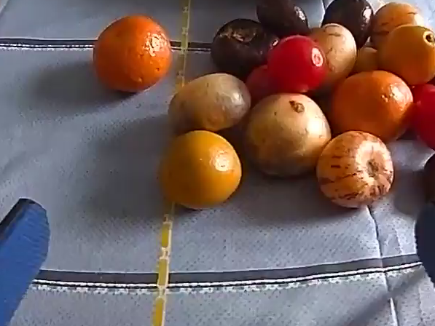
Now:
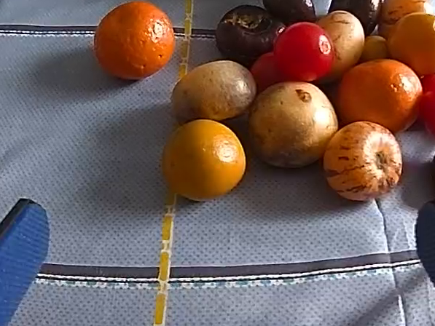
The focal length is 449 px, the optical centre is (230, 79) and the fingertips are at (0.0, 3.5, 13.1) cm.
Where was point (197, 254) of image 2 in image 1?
[194, 260]
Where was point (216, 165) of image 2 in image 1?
[212, 174]
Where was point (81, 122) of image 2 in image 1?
[80, 134]
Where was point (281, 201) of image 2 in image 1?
[276, 209]
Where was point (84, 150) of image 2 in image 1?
[84, 161]
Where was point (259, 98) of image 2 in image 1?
[253, 109]
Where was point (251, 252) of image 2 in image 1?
[247, 258]
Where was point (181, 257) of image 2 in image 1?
[179, 264]
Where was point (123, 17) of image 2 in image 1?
[121, 31]
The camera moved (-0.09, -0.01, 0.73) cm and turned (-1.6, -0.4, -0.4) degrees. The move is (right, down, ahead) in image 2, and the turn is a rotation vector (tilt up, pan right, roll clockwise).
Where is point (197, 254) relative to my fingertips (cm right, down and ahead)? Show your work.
In image 1: (194, 260)
Lens distortion: too large to triangulate
Estimated depth ≈ 18.5 cm
Right of the camera ≈ -1.5 cm
Down from the camera ≈ 7.6 cm
Offset = (right, down, depth) - fingertips = (-1.5, 7.6, 18.5) - (0.0, 3.5, 13.1) = (-1.5, 4.1, 5.4) cm
Would closing now pinch that exact spot? no
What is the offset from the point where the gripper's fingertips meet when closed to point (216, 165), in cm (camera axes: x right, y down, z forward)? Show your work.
In image 1: (212, 174)
Lens distortion: small
Without the rotation = (212, 174) rotated by (1.6, 0.4, 0.4) degrees = (215, 161)
Parallax in y = 161 - 165 = -4 px, too small to triangulate
Estimated depth ≈ 19.3 cm
Right of the camera = (x - centre x) · depth / focal length = (216 - 230) · 19.3 / 449 = -0.6 cm
Down from the camera = (y - centre y) · depth / focal length = (165 - 79) · 19.3 / 449 = 3.7 cm
Offset = (right, down, depth) - fingertips = (-0.6, 3.7, 19.3) - (0.0, 3.5, 13.1) = (-0.6, 0.2, 6.2) cm
Would closing now pinch that exact spot? no
